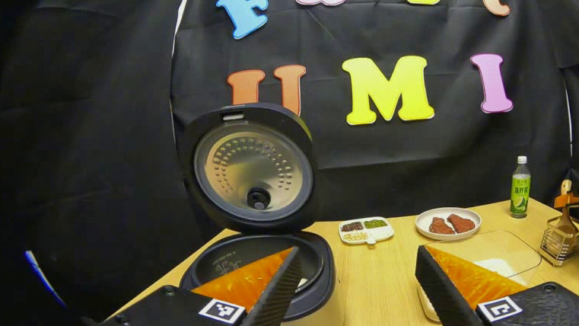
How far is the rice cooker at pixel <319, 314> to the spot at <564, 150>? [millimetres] My estimate is 1262 mm.
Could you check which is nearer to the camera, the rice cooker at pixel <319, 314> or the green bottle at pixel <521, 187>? The rice cooker.
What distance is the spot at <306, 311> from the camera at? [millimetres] Estimated at 221 mm.
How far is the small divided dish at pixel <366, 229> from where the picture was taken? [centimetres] It's about 67.2 cm away.
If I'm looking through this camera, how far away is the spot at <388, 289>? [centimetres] Maybe 38.9 cm.
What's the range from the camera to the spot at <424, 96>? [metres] About 0.795 m.
